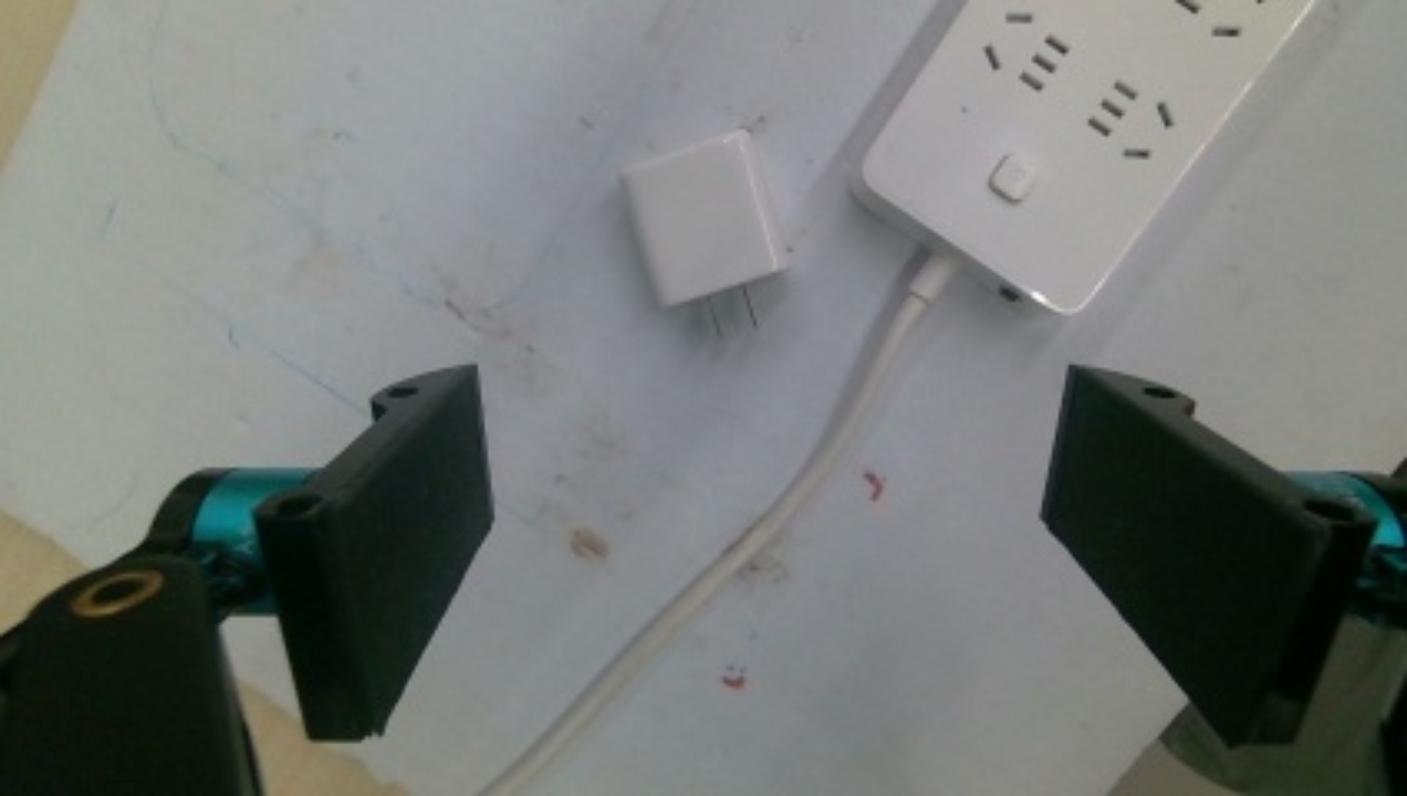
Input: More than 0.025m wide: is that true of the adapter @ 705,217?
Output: yes
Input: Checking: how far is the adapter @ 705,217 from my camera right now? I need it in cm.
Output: approx. 23.9cm
